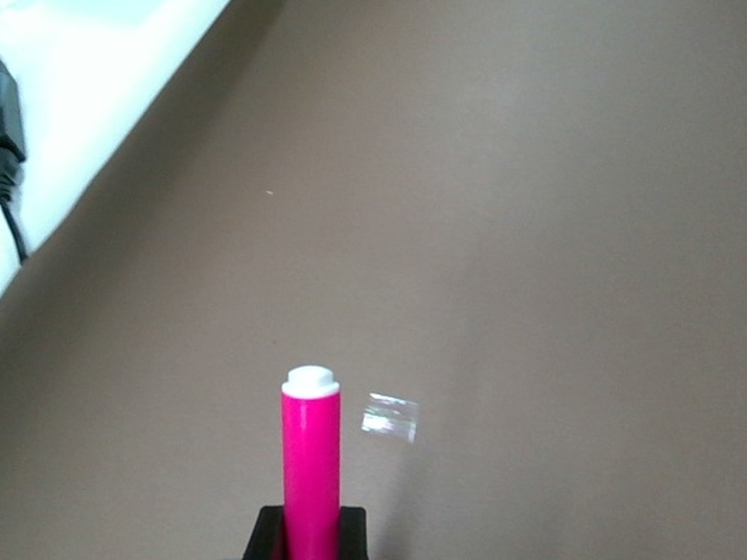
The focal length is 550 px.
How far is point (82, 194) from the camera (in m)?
0.414
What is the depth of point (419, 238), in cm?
37.0
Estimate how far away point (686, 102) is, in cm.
40.6
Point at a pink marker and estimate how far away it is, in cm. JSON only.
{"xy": [310, 393], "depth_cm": 13.5}
